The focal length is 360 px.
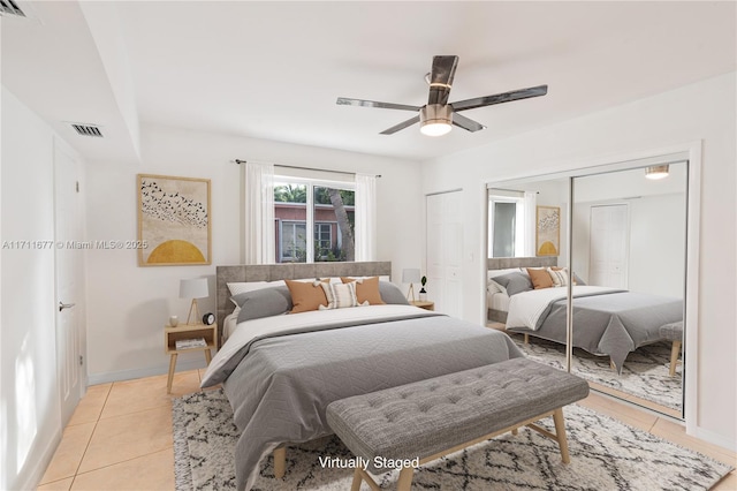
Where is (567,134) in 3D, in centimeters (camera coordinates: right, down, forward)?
(193, -108, 350)

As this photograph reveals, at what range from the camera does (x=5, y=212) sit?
5.85 ft

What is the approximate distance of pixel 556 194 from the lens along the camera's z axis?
12.0 ft

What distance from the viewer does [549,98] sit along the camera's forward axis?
2.98 m

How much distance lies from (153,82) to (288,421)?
8.39 ft

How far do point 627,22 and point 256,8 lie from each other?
1.96 metres

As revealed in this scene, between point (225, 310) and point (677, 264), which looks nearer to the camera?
point (677, 264)

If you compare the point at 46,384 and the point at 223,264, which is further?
the point at 223,264

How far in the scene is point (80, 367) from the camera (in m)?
3.19

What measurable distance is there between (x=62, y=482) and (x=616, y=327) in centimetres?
413

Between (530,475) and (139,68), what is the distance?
3591 millimetres

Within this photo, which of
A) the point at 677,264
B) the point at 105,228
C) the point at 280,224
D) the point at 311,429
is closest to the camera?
the point at 311,429

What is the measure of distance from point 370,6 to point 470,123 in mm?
1157

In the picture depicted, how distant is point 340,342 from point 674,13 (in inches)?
105

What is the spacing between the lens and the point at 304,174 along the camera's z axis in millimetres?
4441

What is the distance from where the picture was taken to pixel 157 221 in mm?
3684

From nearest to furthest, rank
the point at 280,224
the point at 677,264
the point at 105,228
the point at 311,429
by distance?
the point at 311,429
the point at 677,264
the point at 105,228
the point at 280,224

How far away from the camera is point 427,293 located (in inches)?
211

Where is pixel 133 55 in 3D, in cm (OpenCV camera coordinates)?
(-149, -120, 229)

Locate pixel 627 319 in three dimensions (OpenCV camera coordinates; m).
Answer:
(2.22, 0.64, 3.11)

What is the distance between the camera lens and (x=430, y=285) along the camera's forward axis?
17.5 ft

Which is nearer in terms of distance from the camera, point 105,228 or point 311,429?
point 311,429

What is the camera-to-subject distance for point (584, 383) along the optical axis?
228 cm
